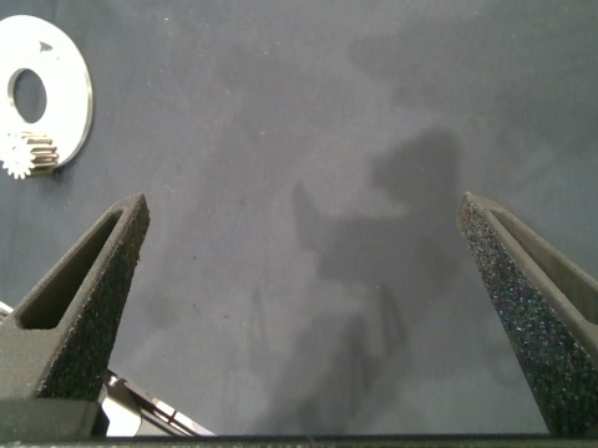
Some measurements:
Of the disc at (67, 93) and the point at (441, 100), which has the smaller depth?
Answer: point at (441, 100)
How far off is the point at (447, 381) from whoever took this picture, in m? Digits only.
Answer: 0.32
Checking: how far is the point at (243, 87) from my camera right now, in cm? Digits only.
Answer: 31
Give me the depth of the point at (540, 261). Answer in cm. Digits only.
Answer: 10
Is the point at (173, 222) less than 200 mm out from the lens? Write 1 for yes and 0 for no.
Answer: 0
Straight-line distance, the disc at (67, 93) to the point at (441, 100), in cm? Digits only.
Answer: 31
